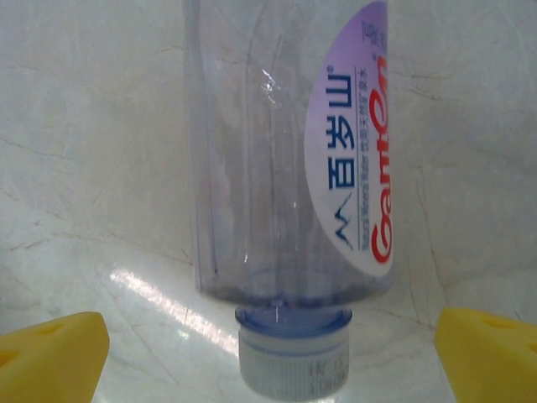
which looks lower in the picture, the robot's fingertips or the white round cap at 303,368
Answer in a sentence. In the picture, the white round cap at 303,368 appears lower than the robot's fingertips.
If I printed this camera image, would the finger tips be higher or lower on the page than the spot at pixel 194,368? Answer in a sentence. The finger tips are higher in the camera image.
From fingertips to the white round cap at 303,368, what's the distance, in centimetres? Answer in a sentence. The straight-line distance between the gripper tips and the white round cap at 303,368 is 1.6 cm.
